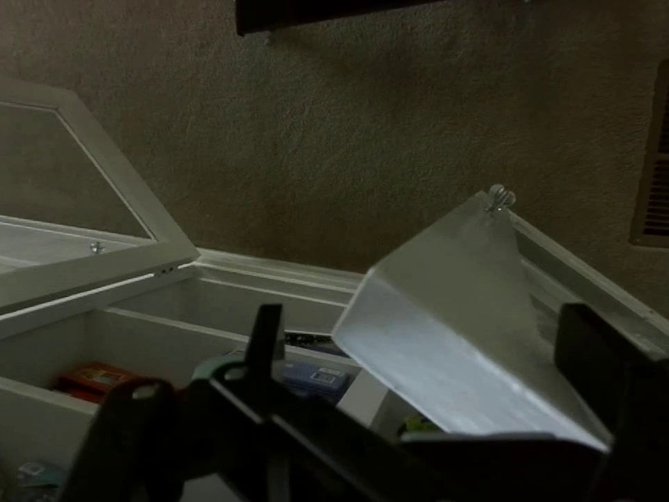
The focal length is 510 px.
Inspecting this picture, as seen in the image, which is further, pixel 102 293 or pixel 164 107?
pixel 164 107

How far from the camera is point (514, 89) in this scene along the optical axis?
3.386ft

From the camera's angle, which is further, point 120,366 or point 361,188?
point 361,188

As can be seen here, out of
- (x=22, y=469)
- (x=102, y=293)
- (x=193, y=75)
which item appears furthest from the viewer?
(x=193, y=75)

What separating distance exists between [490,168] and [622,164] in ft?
0.798

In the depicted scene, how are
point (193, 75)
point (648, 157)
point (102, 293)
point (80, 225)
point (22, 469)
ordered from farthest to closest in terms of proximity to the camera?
1. point (80, 225)
2. point (193, 75)
3. point (648, 157)
4. point (102, 293)
5. point (22, 469)

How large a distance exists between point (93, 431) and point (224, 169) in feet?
3.904

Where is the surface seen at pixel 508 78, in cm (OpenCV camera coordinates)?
(34.7, -34.5, 103.3)

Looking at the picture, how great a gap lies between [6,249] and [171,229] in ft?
1.100

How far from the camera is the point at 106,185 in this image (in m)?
1.122

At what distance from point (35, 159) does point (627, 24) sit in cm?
145.9

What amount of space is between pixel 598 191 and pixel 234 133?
2.631ft

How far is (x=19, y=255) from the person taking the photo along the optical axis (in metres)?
0.994

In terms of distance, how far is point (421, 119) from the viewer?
3.575ft

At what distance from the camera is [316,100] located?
1.150 meters

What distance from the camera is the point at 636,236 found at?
1.012 meters

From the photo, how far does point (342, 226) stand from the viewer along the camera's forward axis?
3.858 feet

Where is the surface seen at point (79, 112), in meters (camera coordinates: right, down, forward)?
(-0.591, -0.321, 1.179)

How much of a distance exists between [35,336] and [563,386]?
83.6 cm

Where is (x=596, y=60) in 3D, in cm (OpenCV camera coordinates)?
(49.9, -36.4, 98.7)

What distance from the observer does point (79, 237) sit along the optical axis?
1.303m

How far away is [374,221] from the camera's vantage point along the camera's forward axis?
3.779 ft

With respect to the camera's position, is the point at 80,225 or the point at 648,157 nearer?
the point at 648,157
